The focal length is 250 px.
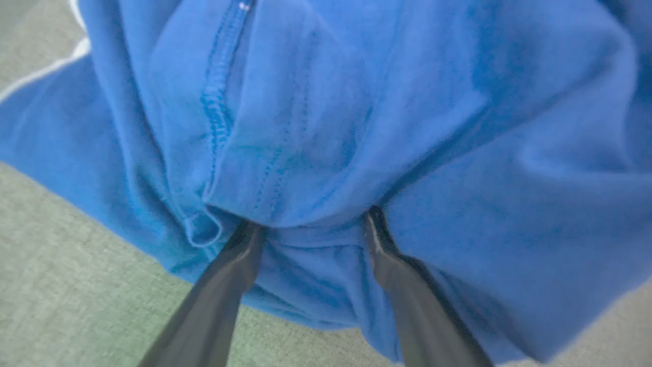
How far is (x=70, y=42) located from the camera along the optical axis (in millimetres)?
99

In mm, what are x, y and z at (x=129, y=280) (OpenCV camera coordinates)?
(-75, 39, 96)

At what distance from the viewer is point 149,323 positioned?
0.097 meters

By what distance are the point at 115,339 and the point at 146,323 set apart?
1.3cm

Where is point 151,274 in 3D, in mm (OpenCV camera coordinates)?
(-67, 38, 97)

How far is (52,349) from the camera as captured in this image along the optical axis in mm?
91

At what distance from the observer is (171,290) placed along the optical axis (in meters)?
0.098

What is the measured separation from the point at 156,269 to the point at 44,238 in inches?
1.71

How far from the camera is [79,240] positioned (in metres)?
0.093

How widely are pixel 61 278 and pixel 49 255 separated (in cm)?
1.0

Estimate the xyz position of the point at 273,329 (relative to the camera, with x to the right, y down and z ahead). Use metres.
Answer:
(-0.021, 0.063, 0.105)

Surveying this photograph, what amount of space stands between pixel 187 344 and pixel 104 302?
2.69 inches

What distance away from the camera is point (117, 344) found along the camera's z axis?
95 mm

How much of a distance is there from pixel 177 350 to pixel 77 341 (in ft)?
0.263

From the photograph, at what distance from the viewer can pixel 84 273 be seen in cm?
9.3

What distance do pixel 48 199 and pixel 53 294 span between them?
0.037 metres

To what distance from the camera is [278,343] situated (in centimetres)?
10.6

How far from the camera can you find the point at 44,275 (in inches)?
3.58
